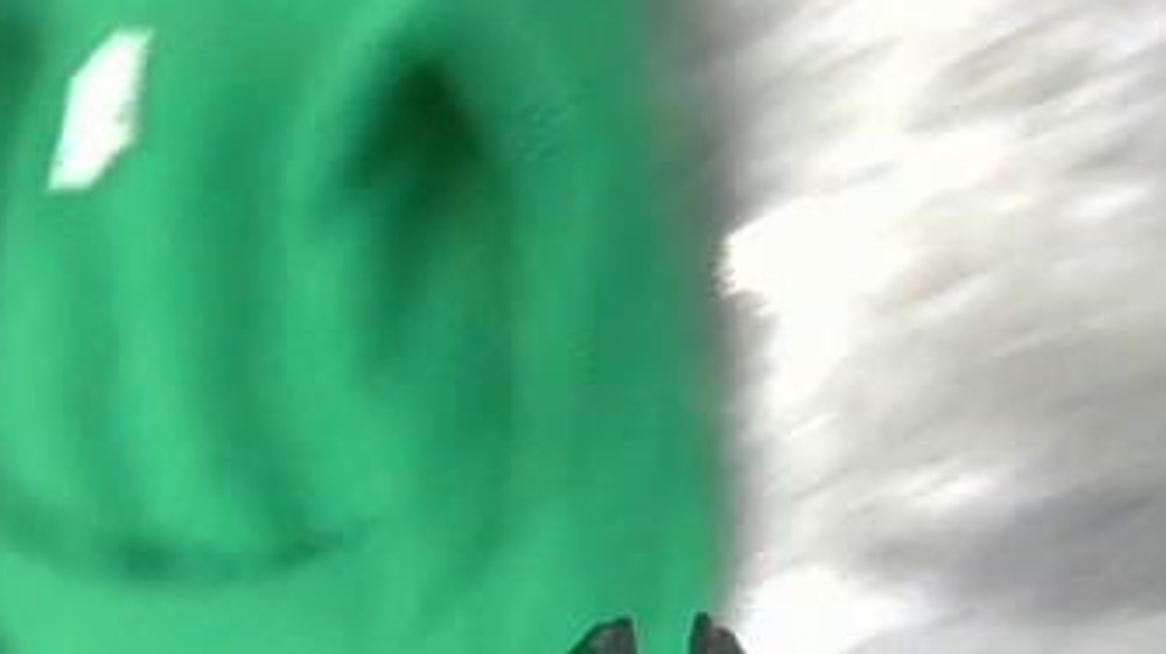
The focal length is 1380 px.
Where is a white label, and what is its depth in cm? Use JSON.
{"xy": [106, 85], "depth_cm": 21.6}
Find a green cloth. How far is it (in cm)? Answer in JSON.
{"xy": [208, 393], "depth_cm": 21.6}
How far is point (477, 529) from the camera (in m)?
0.211
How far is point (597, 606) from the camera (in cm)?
20.9
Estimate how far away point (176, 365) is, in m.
0.217
